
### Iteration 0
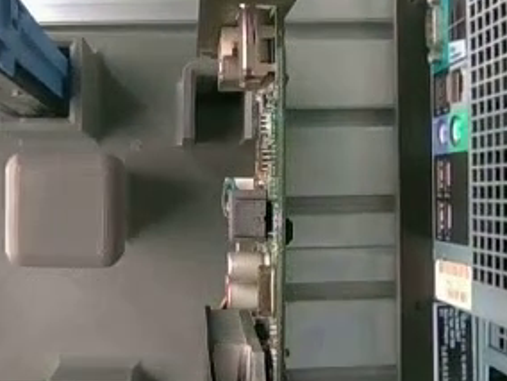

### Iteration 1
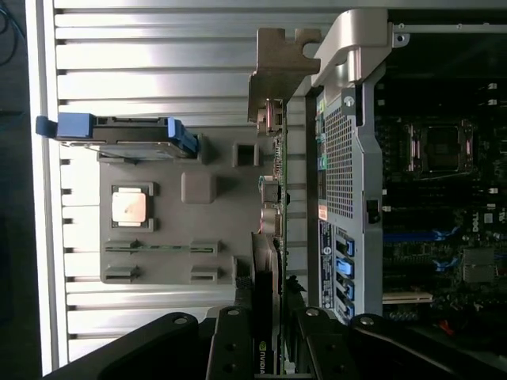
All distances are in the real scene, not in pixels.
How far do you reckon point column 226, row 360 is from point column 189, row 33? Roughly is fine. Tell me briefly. That's roughly 43cm.
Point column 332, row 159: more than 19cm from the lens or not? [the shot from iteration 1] Yes
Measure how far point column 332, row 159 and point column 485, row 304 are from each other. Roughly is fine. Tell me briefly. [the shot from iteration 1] About 31cm.

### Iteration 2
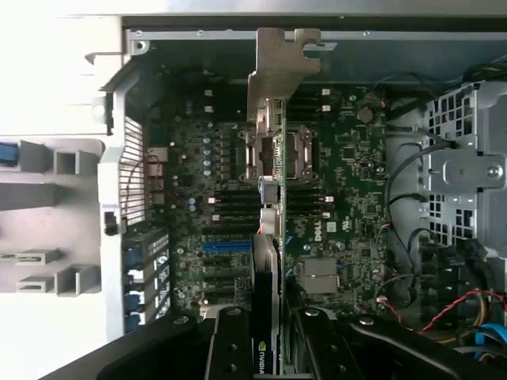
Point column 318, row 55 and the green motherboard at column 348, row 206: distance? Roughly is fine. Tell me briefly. They're about 19cm apart.
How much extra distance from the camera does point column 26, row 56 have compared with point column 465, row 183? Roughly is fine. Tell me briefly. Just about 8cm.

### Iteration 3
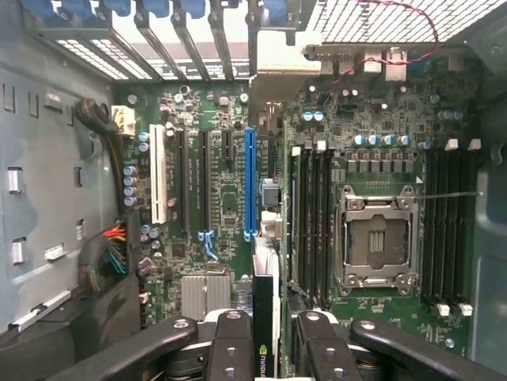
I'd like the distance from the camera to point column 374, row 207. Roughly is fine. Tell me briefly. Maybe 28cm.
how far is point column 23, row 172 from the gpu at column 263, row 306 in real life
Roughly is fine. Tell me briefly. Best guess: 15cm.
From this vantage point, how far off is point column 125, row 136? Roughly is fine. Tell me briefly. Point column 125, row 136 sits about 27cm away.
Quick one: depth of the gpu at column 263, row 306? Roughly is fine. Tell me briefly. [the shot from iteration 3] It's about 12cm away.
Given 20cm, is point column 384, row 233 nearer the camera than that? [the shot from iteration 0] No
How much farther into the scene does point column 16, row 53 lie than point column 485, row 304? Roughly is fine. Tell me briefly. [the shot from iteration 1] The gap is 95cm.
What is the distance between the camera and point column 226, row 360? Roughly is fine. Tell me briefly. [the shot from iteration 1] It's 8cm away.
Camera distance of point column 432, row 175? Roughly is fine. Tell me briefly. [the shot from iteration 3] That's 28cm.
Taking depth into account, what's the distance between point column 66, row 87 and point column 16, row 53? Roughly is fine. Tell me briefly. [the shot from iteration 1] That's roughly 133cm.
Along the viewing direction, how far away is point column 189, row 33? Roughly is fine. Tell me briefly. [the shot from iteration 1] Looks like 42cm.
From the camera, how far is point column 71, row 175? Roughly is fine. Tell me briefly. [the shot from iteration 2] I'd estimate 41cm.
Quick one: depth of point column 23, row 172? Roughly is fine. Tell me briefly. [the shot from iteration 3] The depth is 17cm.
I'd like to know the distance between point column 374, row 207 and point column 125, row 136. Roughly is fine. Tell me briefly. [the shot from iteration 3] Best guess: 23cm.
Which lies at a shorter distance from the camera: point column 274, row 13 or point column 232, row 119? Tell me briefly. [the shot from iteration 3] Point column 274, row 13, it seems.
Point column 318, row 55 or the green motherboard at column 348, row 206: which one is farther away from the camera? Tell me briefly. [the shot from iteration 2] The green motherboard at column 348, row 206 is farther.
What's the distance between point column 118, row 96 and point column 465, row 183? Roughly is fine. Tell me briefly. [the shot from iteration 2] I get 36cm.
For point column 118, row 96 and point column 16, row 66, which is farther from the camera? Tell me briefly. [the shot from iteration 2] Point column 16, row 66, it's more distant.
